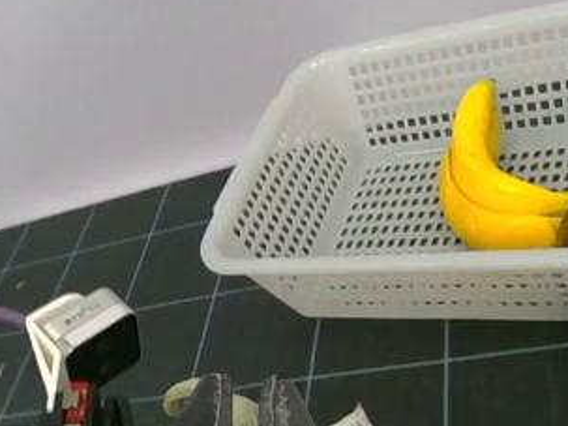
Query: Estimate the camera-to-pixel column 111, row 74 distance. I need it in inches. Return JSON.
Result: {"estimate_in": 30.8}
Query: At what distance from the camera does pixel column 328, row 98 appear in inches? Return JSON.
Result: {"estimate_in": 26.8}
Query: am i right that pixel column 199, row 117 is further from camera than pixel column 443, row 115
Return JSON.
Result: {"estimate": true}
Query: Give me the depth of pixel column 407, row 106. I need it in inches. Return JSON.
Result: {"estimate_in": 26.4}
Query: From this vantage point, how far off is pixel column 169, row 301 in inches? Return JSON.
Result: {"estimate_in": 27.0}
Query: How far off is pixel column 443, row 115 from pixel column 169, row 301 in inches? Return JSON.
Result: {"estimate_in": 11.8}
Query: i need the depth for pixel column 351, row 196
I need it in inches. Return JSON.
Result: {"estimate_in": 26.7}
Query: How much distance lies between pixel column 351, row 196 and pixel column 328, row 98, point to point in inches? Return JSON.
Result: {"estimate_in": 3.5}
